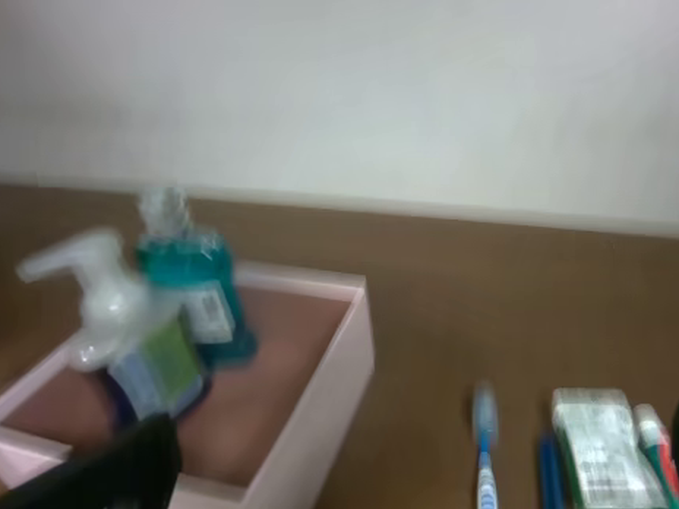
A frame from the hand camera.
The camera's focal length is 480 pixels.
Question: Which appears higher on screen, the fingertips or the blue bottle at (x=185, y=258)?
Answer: The blue bottle at (x=185, y=258)

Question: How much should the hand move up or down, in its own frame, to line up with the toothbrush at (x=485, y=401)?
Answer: 18.1 cm down

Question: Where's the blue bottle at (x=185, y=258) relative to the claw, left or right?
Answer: Left

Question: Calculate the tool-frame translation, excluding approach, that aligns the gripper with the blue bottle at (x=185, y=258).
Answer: 17.3 cm left / 7.8 cm down

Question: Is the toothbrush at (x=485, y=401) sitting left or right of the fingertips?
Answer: Right

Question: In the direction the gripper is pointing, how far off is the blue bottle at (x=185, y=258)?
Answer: 26.1 cm

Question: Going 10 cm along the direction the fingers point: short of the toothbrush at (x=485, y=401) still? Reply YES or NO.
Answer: YES

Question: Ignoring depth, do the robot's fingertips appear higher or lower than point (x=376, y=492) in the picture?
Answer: Higher

